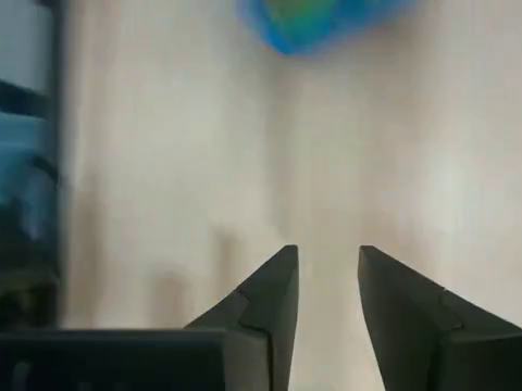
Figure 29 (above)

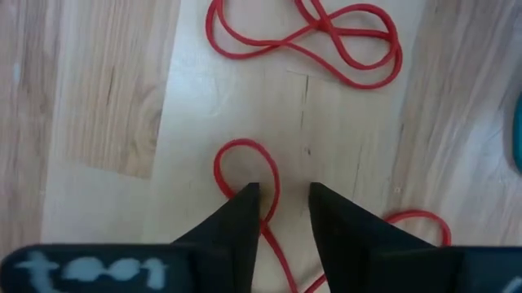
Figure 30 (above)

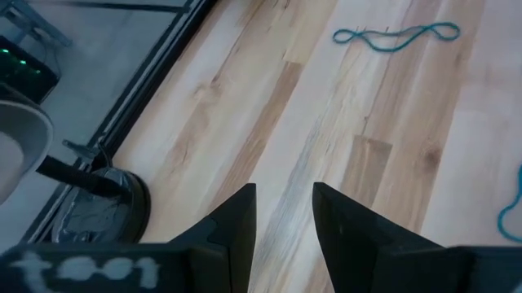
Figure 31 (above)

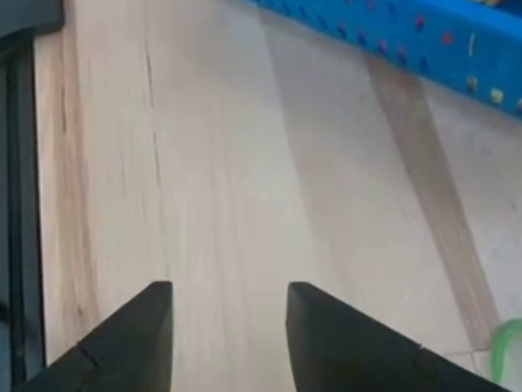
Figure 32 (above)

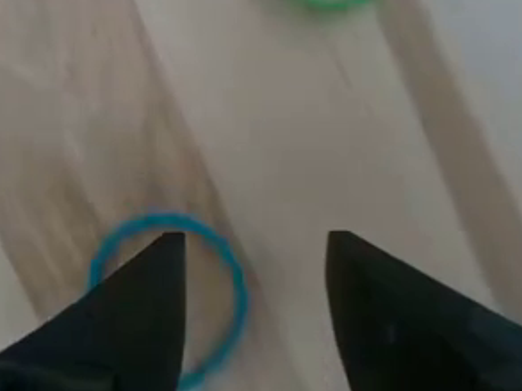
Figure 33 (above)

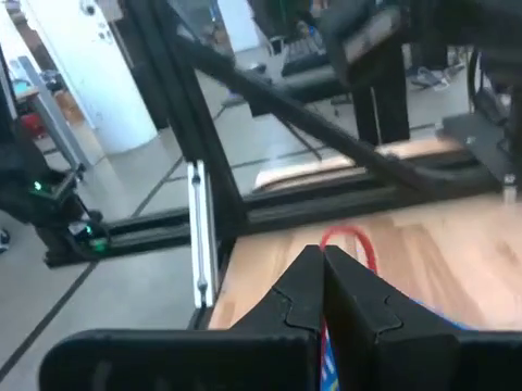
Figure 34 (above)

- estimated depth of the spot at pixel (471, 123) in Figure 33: 12.1 centimetres.
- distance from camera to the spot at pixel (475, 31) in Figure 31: 29.5 centimetres.
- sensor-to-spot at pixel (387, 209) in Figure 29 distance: 21.2 centimetres.
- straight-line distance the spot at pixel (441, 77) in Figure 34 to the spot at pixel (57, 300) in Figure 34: 356.2 centimetres.
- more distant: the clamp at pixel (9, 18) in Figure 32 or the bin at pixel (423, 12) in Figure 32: The clamp.
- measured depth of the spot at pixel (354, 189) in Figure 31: 26.3 centimetres.
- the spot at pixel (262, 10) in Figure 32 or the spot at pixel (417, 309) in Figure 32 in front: The spot at pixel (417, 309) in Figure 32.
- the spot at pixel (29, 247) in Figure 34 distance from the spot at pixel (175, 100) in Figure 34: 285.9 centimetres.
